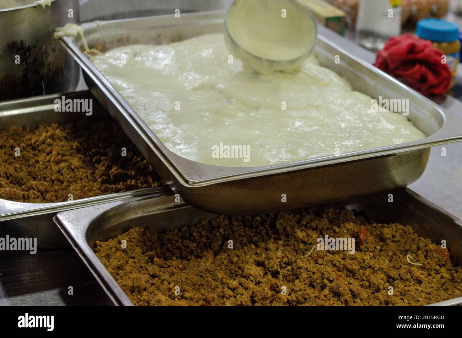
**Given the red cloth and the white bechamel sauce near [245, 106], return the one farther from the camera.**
red cloth

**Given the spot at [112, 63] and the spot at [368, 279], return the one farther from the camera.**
spot at [112, 63]

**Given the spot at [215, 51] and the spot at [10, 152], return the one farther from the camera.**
spot at [215, 51]

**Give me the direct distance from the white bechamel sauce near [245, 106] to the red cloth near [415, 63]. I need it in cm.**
31.0

